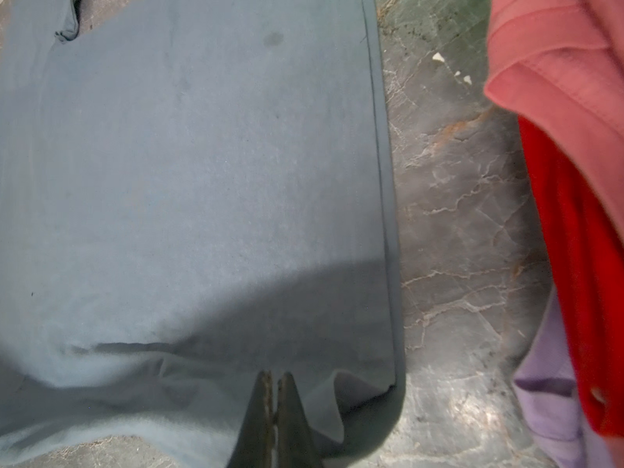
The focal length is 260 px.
How far back from the lens is the folded salmon-pink t-shirt seen at (587, 101)?
[A] 11.7 cm
[B] 18.9 cm
A
I want to know how far the surface at (442, 71) is from the camera.
[A] 9.4 cm
[B] 18.6 cm
B
For this image, determine the depth of the surface at (104, 280).
[A] 13.4 cm
[B] 96.8 cm
[C] 25.9 cm
[D] 50.1 cm
C
Find the distance between the surface at (108, 220) and the camera.
[A] 54.4 cm
[B] 111.3 cm
[C] 26.6 cm
C
How far away from the viewer does the surface at (258, 447) sit?
[A] 2.9 cm
[B] 6.1 cm
B
Could you tell me how far apart the folded salmon-pink t-shirt seen at (587, 101) and the surface at (163, 266) really are?
[A] 28.8 cm
[B] 19.4 cm
A
